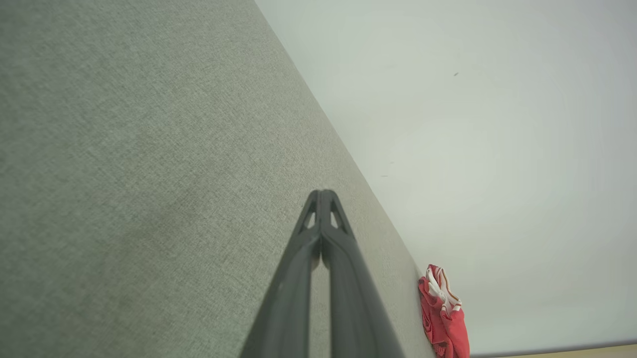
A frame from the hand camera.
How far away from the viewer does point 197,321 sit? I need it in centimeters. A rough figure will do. 13 cm
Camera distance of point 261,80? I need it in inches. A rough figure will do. 10 in
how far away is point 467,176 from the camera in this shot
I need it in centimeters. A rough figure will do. 62 cm
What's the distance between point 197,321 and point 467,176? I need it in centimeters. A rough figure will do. 67 cm
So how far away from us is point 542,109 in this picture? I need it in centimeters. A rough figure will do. 49 cm
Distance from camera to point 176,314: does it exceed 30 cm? Nope
